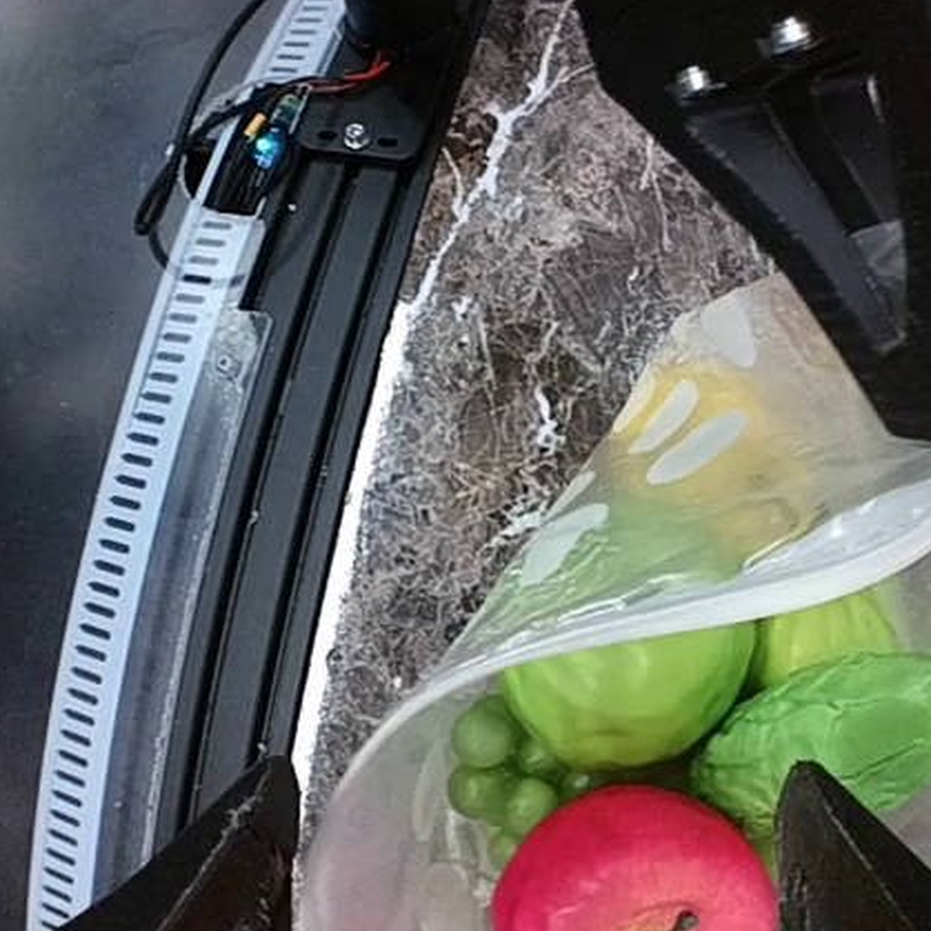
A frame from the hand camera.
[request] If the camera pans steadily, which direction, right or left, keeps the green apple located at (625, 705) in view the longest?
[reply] right
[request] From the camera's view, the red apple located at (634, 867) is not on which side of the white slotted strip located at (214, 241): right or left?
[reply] left
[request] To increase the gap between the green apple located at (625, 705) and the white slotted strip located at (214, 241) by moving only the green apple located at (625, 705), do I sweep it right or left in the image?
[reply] right
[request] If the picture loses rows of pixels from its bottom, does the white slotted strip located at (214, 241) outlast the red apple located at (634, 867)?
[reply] yes
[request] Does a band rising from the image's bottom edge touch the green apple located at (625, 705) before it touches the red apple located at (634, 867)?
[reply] no
